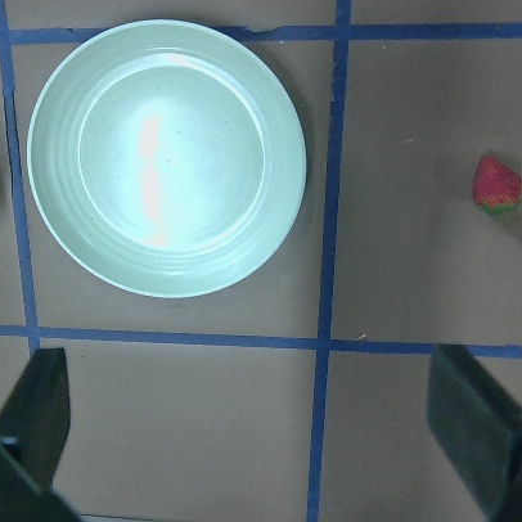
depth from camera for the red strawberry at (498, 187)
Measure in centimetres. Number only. 39.8
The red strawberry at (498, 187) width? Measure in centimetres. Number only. 3.2
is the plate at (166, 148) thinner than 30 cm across yes
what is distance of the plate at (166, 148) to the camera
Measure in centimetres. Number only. 43.6
